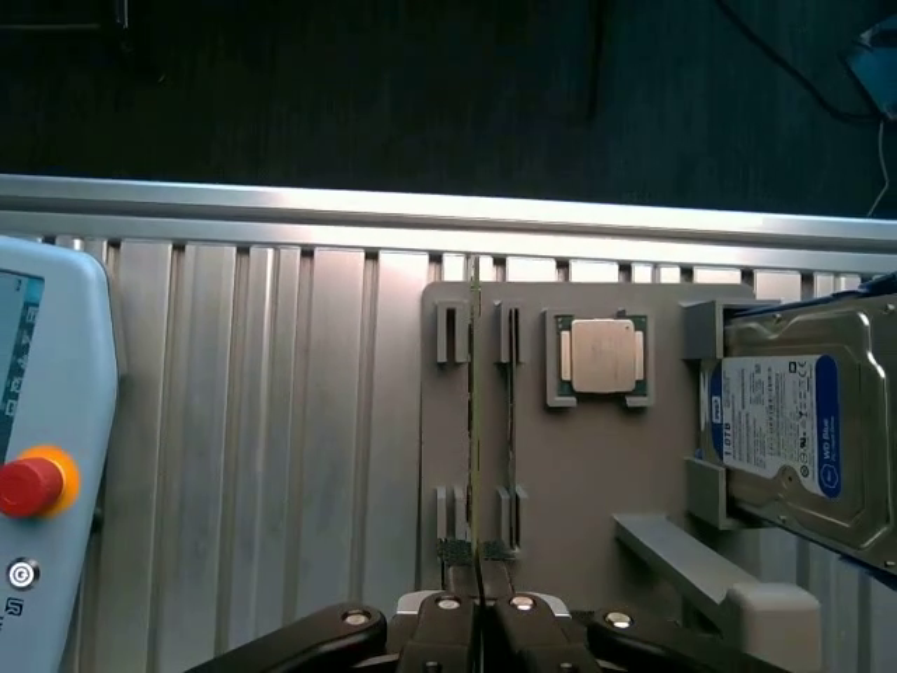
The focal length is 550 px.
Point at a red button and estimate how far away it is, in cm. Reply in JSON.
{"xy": [32, 483], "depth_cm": 27.2}
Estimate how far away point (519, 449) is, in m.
0.330
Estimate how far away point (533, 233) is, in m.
0.349
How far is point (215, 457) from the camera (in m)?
0.333
